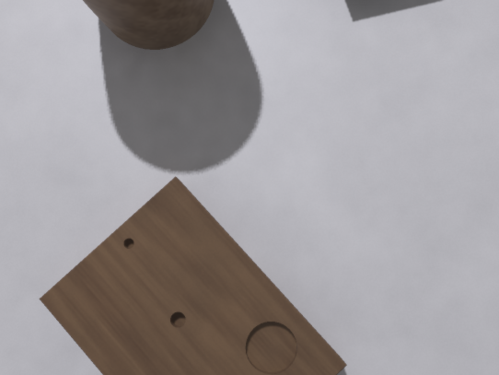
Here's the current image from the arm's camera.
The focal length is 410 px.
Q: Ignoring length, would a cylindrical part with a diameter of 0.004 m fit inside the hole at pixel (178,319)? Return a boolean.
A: True
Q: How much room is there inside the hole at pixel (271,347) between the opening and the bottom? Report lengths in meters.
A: 0.004
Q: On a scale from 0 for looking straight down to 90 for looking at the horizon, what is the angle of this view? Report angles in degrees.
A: 10
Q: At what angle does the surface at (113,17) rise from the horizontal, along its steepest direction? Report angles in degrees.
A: 85
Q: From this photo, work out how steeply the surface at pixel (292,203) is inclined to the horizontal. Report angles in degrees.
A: 0
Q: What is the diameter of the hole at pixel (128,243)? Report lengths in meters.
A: 0.006
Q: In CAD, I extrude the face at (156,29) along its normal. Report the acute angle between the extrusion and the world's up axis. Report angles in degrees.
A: 84
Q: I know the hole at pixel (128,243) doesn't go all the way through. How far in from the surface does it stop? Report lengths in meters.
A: 0.004
